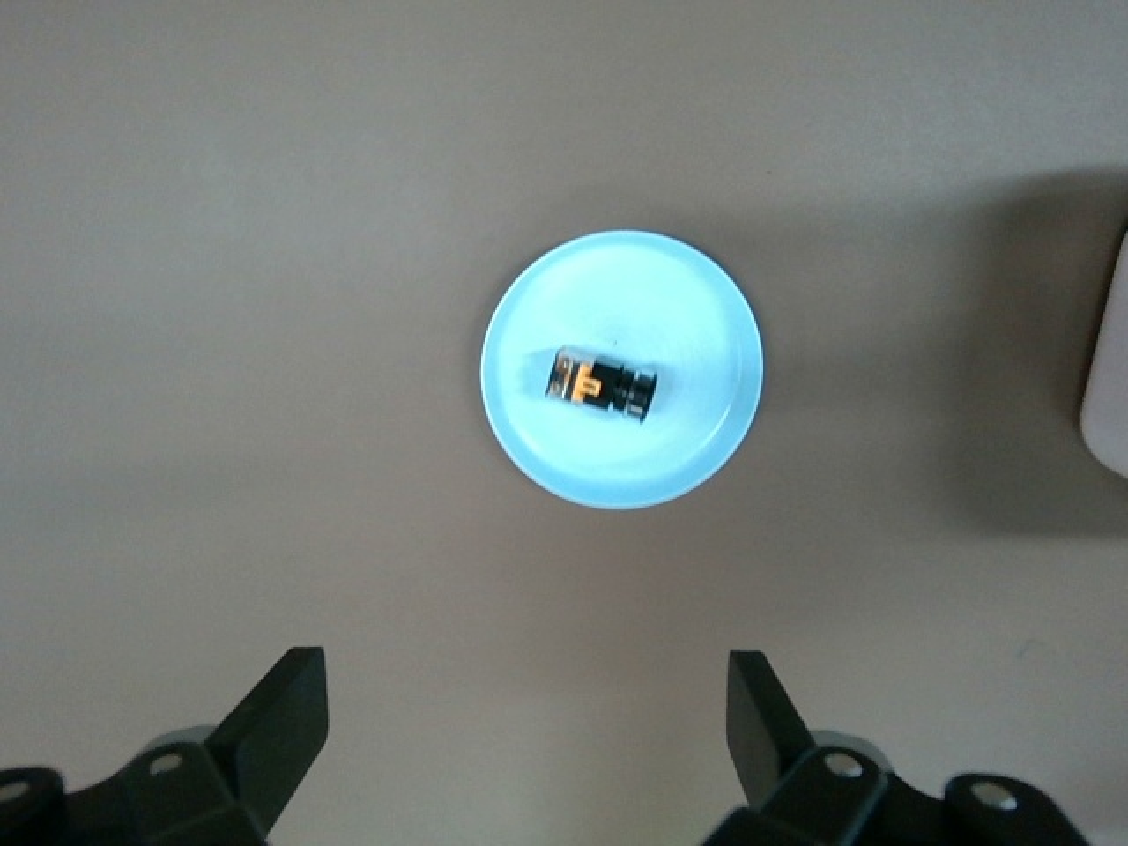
### Tell me how long the switch is, end to end. Report lengths in centimetres. Digits only.
6.5

### How wide is the switch, so I know how far to open the claw? Report lengths in centimetres. Digits only.
2.8

### How far is the plate from me, looking through this camera? Report lengths in centimetres. Digits only.
45.0

